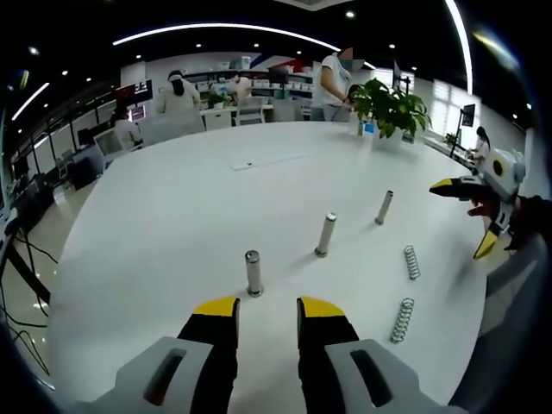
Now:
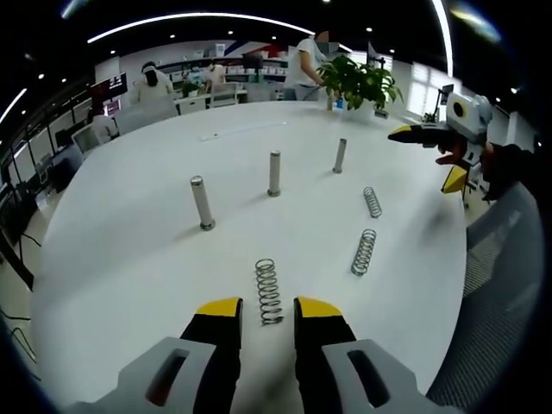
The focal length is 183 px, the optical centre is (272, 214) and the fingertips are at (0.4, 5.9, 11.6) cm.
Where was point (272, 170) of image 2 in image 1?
[324, 232]
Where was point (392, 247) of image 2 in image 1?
[425, 312]
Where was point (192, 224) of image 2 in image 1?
[237, 287]
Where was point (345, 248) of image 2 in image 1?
[385, 312]
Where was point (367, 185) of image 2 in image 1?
[408, 242]
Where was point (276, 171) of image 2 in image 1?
[328, 234]
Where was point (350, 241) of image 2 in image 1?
[390, 304]
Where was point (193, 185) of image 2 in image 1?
[248, 260]
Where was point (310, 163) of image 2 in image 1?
[352, 210]
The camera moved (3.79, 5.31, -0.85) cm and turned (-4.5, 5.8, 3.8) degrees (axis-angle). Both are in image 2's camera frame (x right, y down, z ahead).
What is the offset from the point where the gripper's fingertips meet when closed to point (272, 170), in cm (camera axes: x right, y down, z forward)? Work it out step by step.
In image 1: (324, 232)
Lens distortion: small
With the camera's turn undone = (324, 232) rotated by (4.5, -5.8, -3.8) degrees = (305, 215)
Parallax in y = 215 - 170 = 45 px
Pixels from centre = 215 - 214 = 1 px
Depth = (focal length × move down - pixels from centre × move ahead) / parallax = (183 × 5.31 - 1 × (-0.85)) / 45 = (971.73 - (-0.85)) / 45 = 972.58 / 45 = 21.6 cm
Right of the camera ≈ 0.0 cm
Down from the camera ≈ -5.4 cm
From the fingertips = (right, down, depth) - fingertips = (0.0, -5.4, 21.6) - (0.4, 5.9, 11.6) = (-0.4, -11.3, 10.0) cm
Is that point where the fingertips would close? no
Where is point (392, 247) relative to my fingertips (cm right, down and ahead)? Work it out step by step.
In image 1: (425, 312)
Lens distortion: too large to triangulate
Depth ≈ 16.6 cm
Right of the camera ≈ 13.2 cm
Down from the camera ≈ 3.6 cm
From the fingertips = (right, down, depth) - fingertips = (13.2, 3.6, 16.6) - (0.4, 5.9, 11.6) = (12.8, -2.3, 5.0) cm
Is that point where the fingertips would close? no
